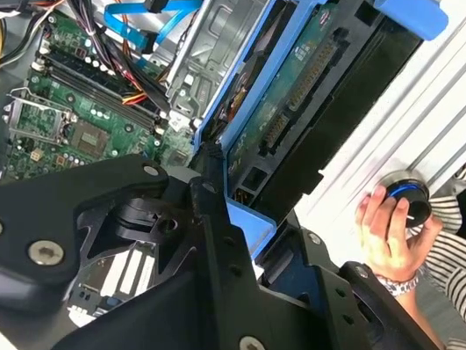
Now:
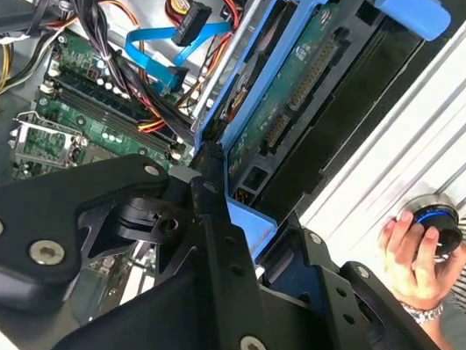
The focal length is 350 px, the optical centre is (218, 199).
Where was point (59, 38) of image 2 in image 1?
[49, 18]
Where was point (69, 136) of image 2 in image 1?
[60, 113]
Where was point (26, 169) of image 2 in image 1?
[20, 144]
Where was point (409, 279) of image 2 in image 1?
[384, 250]
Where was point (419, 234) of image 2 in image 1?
[391, 206]
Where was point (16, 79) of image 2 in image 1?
[9, 57]
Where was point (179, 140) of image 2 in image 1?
[162, 114]
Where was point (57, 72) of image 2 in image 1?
[47, 50]
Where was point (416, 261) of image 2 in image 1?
[389, 232]
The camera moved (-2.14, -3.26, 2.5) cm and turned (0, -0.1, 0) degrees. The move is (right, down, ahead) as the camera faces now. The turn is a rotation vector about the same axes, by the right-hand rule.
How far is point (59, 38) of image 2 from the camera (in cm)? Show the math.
Match in image 1: (49, 18)
Lens distortion: small
With the camera's turn undone = (49, 18) rotated by (0, 0.1, 0) degrees = (50, 18)
Shift in y = 18 - 38 = -20 px
Pixels from centre = 18 - 199 = -181 px
Depth = (focal length · move down - pixels from centre · move ahead) / shift = (350 · (-3.26) - (-181) · 2.5) / (-20) = (-1141 - (-452.5)) / (-20) = -688.5 / (-20) = 34.4 cm
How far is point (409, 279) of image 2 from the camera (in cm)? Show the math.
Match in image 1: (384, 250)
Lens distortion: small
With the camera's turn undone = (384, 250) rotated by (0, 0.1, 0) degrees = (385, 250)
Shift in y = 250 - 279 = -29 px
Pixels from centre = 250 - 199 = 51 px
Depth = (focal length · move down - pixels from centre · move ahead) / shift = (350 · (-3.26) - 51 · 2.5) / (-29) = (-1141 - 127.5) / (-29) = -1268.5 / (-29) = 43.7 cm
